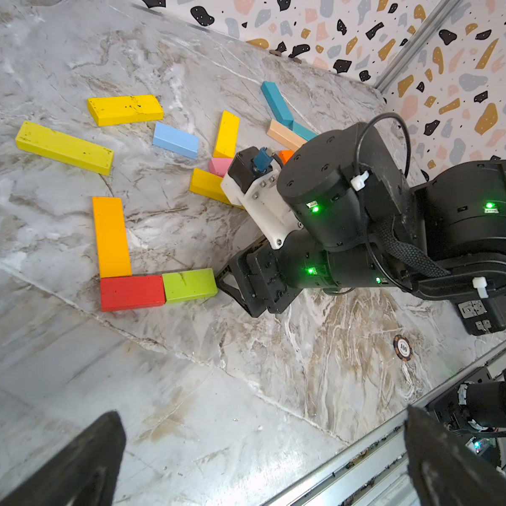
Distance of the yellow block at (38, 139) from the gripper fingertips? Give it in centimeters.
=> Roughly 37.0 centimetres.
Robot, is the blue block at (173, 139) under 75 centimetres from your finger tips?
=> Yes.
Would lining up on the red block at (131, 292) mean heading right?
=> No.
Sideways, where's the green block at (187, 285) compared to the fingertips? Give it in centimeters.
=> Left by 8.5 centimetres.
